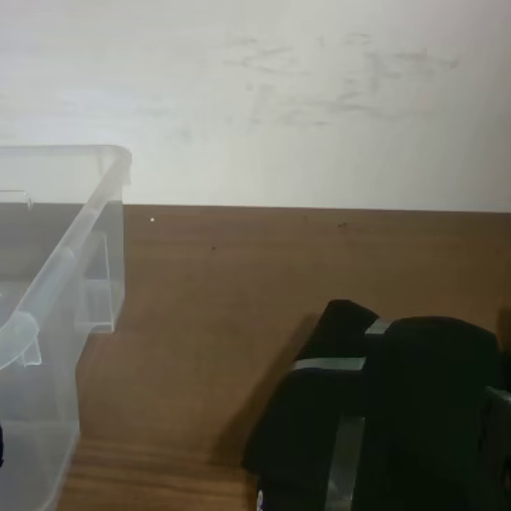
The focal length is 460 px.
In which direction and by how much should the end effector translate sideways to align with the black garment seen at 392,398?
right: 9.7 centimetres
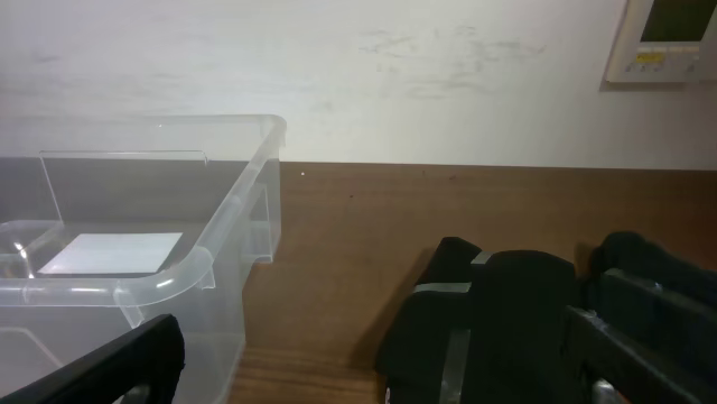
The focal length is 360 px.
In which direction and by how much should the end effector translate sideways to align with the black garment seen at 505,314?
right: 10.7 centimetres
